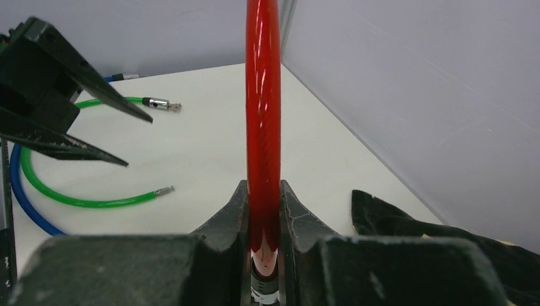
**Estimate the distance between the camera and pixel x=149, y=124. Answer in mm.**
602 mm.

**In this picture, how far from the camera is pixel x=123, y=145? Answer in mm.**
551 mm.

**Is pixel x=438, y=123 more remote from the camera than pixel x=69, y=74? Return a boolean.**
True

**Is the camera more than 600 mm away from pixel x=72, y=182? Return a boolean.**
False

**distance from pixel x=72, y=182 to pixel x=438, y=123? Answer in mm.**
711 mm.

